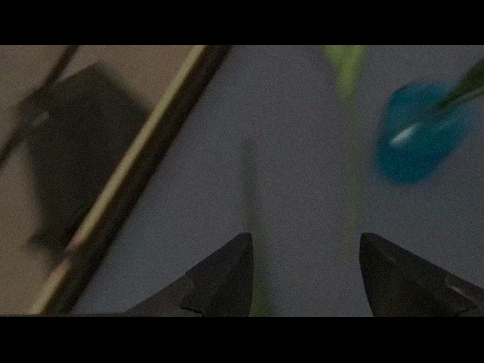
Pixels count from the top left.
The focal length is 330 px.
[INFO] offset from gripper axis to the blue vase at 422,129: right: 9.3 cm; up: 1.9 cm
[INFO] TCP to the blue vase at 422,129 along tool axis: 13.6 cm
